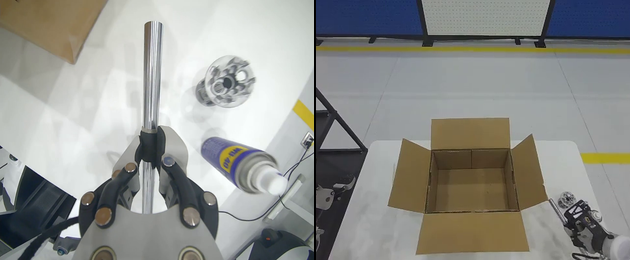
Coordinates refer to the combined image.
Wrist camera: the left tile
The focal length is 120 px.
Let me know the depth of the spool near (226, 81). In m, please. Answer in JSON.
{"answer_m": 0.13}
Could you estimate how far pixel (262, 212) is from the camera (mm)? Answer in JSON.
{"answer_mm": 846}
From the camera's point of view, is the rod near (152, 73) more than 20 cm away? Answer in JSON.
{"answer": false}
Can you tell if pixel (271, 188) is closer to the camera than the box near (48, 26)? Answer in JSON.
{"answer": true}
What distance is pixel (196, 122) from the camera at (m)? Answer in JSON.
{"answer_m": 0.20}
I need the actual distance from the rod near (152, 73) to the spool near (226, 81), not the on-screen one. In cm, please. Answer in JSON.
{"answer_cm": 9}
